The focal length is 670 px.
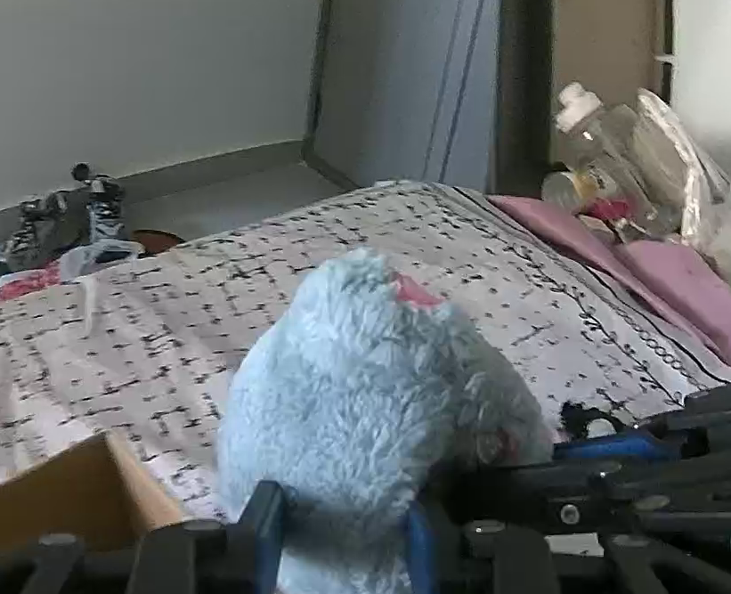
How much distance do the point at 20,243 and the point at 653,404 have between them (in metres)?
1.221

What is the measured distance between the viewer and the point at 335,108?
1741mm

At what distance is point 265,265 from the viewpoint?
606mm

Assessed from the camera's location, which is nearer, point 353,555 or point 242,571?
point 242,571

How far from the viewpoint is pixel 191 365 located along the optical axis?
0.498 metres

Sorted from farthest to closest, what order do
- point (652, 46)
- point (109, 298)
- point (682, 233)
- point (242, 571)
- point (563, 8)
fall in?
point (652, 46) > point (563, 8) > point (682, 233) > point (109, 298) > point (242, 571)

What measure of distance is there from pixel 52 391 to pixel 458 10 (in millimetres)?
1191

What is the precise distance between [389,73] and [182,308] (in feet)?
3.811

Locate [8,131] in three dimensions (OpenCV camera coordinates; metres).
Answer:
(-0.781, -0.378, 1.285)

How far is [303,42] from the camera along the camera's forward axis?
1.677m

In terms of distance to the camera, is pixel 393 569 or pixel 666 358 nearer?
pixel 393 569

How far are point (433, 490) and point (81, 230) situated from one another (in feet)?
4.550

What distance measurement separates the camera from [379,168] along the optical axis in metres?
1.672

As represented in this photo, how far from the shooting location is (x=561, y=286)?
0.625 m

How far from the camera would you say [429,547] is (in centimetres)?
11.1

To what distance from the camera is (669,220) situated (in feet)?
2.657

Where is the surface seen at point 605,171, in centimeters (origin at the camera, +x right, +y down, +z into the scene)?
(33.0, -17.6, 86.7)

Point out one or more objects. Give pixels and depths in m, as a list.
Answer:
- open cardboard box (70, 512): 0.308 m
- bed (17, 370): 0.466 m
